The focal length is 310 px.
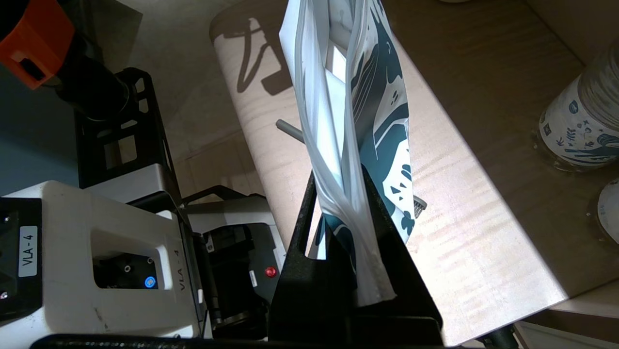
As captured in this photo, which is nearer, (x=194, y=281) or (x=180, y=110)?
(x=194, y=281)

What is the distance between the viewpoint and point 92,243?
1.128 ft

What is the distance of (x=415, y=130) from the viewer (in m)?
0.328

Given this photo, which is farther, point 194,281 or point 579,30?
point 194,281

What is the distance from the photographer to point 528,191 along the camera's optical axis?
28.6cm

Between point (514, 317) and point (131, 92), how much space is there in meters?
0.653

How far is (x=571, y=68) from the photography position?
318mm

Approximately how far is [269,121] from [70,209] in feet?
0.698

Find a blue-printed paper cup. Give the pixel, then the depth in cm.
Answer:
(584, 122), 23.2 cm

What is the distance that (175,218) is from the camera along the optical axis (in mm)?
512

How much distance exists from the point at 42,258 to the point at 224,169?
978 millimetres

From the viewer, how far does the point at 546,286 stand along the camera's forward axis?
10.02 inches

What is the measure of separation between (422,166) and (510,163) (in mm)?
80

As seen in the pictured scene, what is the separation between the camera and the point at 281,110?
1.180ft

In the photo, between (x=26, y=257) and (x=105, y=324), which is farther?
(x=105, y=324)

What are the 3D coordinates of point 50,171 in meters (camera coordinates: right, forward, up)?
(-0.849, 1.031, 0.011)

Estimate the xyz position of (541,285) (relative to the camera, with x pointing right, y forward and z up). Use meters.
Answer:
(0.191, 0.255, -0.092)

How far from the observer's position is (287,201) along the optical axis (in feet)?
1.031
